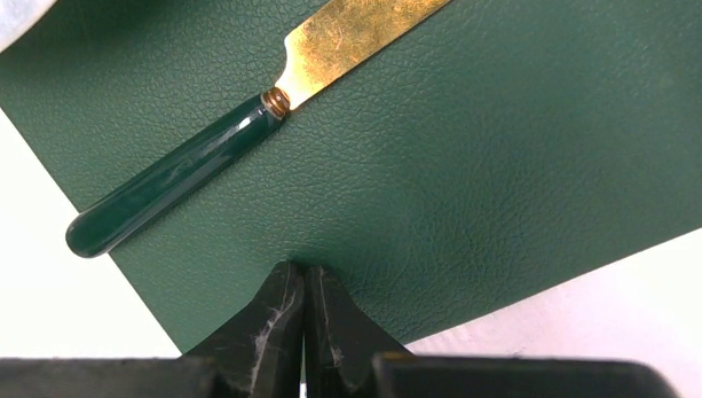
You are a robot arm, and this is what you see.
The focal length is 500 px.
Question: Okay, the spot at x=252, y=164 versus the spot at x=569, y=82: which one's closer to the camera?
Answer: The spot at x=569, y=82

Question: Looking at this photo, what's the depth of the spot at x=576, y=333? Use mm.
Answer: 144 millimeters

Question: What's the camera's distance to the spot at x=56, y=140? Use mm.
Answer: 149 millimeters

